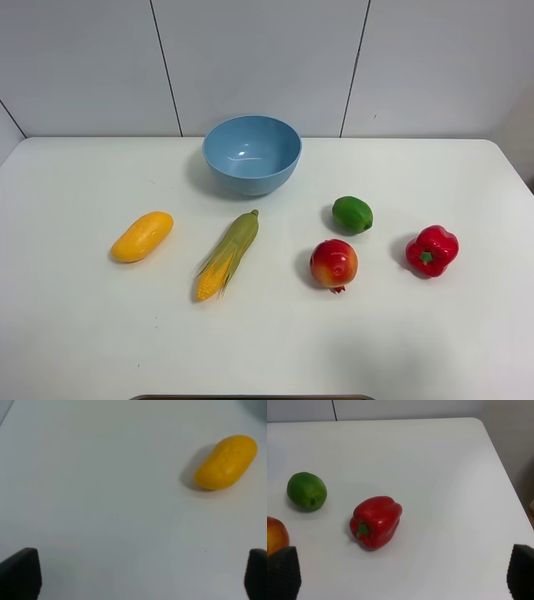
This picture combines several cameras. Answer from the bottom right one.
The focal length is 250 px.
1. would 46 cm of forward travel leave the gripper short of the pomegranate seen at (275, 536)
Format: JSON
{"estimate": false}
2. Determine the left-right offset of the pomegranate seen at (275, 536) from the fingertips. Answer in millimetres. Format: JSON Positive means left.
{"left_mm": 181}
